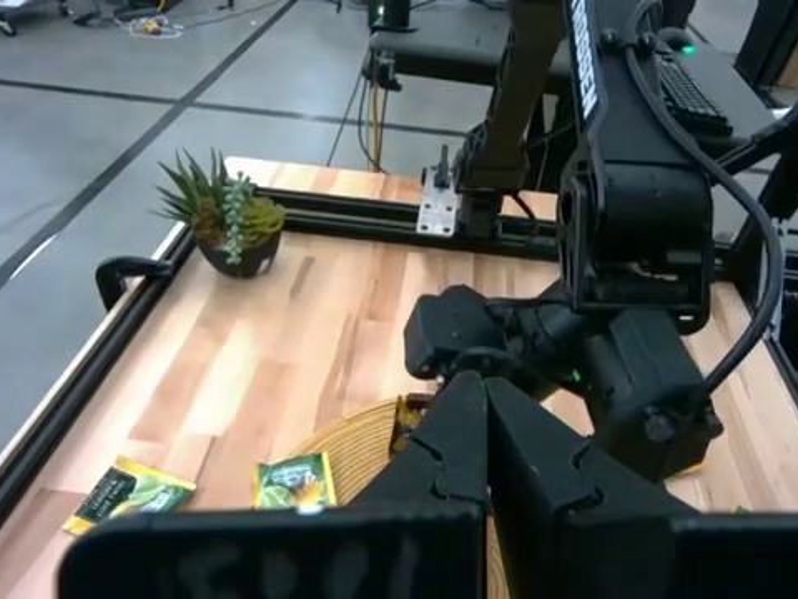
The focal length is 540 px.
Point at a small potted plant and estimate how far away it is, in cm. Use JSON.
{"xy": [233, 218], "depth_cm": 60.6}
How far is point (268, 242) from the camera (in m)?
0.637
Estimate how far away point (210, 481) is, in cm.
46.0
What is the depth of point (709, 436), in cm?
26.6
